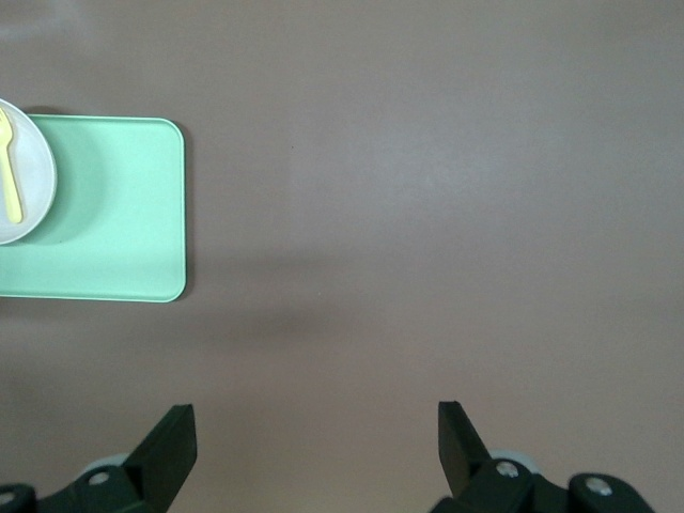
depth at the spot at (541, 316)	61 centimeters
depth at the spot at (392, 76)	57 centimeters
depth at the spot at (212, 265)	61 centimeters
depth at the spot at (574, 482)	10 centimeters
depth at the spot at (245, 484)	65 centimeters
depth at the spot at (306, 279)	61 centimeters
